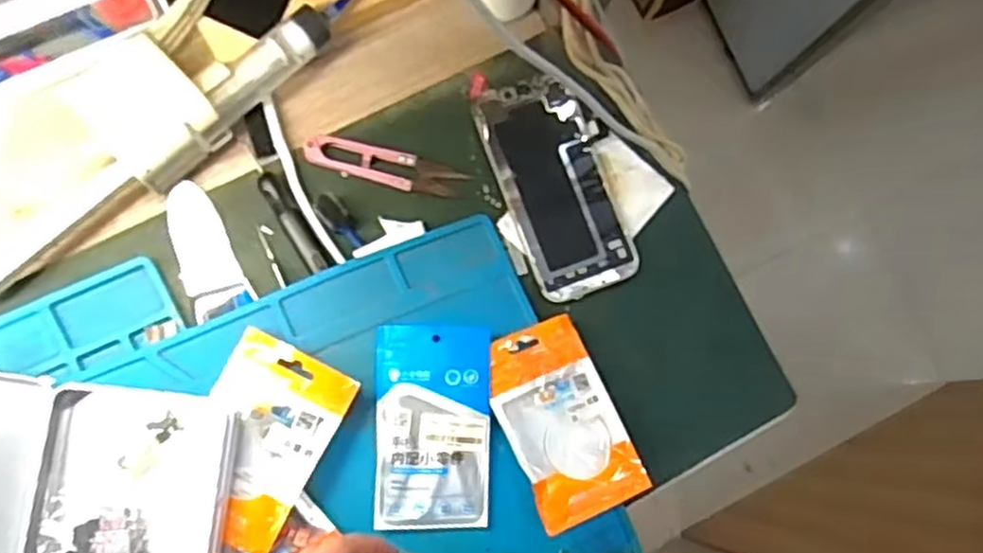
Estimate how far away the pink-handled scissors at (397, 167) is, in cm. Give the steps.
Edges: (309, 140), (468, 182)
Physical size across the line of sight ~ 10.6 cm
Size in pixels = sqrt((468 - 309)**2 + (182 - 140)**2) = 164 px
Focal length ~ 740 px
Distance from the camera = focal length * physical size / size in pixels = 740 * 10.6 / 164 = 47.8 cm
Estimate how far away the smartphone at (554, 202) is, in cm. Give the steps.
Edges: (478, 75), (565, 303)
Physical size across the line of sight ~ 16.2 cm
Size in pixels = sqrt((565 - 478)**2 + (303 - 75)**2) = 244 px
Distance from the camera = focal length * physical size / size in pixels = 740 * 16.2 / 244 = 49.1 cm
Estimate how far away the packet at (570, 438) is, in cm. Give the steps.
Edges: (513, 331), (601, 515)
Physical size across the line of sight ~ 12.9 cm
Size in pixels = sqrt((601 - 513)**2 + (515 - 331)**2) = 204 px
Distance from the camera = focal length * physical size / size in pixels = 740 * 12.9 / 204 = 46.8 cm
